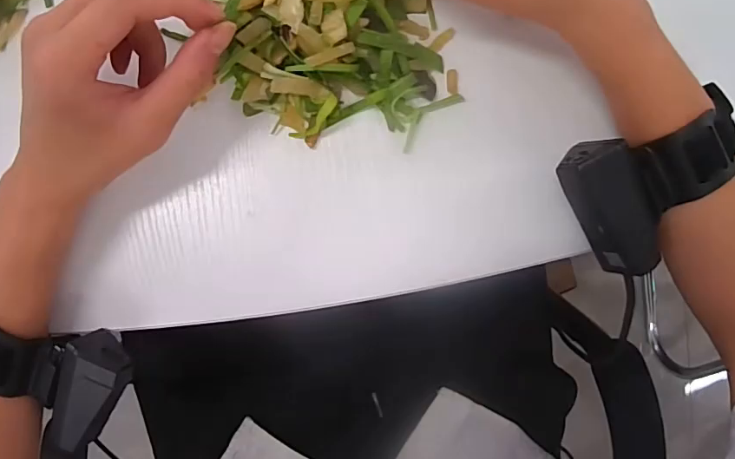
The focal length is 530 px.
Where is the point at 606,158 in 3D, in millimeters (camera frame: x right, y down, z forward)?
(110, -30, 228)

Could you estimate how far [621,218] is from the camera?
23.8 cm

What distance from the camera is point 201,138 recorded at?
259 millimetres

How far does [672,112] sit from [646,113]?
0.013 m

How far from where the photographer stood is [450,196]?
26.9cm

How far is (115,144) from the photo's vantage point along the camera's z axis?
0.673 ft

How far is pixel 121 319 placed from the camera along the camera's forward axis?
259 mm

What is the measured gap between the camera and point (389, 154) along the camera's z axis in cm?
26.3

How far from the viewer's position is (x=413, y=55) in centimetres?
25.2

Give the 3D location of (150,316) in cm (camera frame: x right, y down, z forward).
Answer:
(-11.3, 4.9, 26.0)

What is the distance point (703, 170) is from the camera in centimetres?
21.5

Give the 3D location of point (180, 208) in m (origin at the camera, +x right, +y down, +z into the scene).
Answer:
(-0.095, -0.008, 0.261)

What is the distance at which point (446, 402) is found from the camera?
1.415ft
